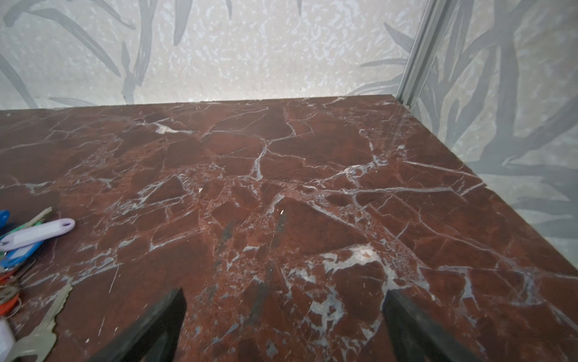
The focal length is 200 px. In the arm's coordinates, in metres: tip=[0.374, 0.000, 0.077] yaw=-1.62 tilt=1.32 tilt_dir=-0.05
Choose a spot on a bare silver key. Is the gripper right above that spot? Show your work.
Bare silver key: at (41, 329)
Spot straight below the gripper: (281, 342)
Error right in the image ≈ -0.176 m
Error up in the image ≈ 0.009 m
Image right, in the arm's axes = (cos(yaw), sin(yaw)) = (cos(-1.62), sin(-1.62)) = (-0.049, -0.999)
Image up, in the arm's axes = (-sin(yaw), cos(yaw)) = (0.999, -0.049)
Move = error right * image right + error up * image up = -0.176 * (-0.049, -0.999) + 0.009 * (0.999, -0.049) = (0.018, 0.175) m
Target = tip + move = (0.374, 0.000) + (0.018, 0.175) = (0.392, 0.175) m
Length of the move = sqrt(0.018^2 + 0.175^2) = 0.176 m
Lined up (within 0.02 m)? 0.176 >= 0.02, so no
